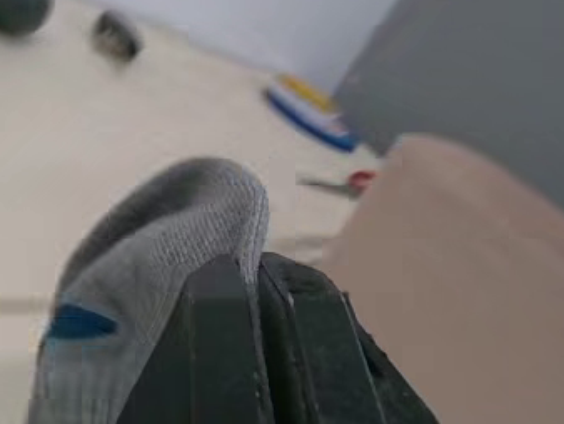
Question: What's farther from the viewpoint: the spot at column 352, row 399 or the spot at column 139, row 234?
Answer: Between the spot at column 139, row 234 and the spot at column 352, row 399, the one that lies farther from the camera is the spot at column 139, row 234.

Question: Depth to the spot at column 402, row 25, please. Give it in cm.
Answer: In this image, the depth of the spot at column 402, row 25 is roughly 91.7 centimeters.

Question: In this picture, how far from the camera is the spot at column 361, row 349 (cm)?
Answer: The spot at column 361, row 349 sits 7.1 centimeters from the camera.

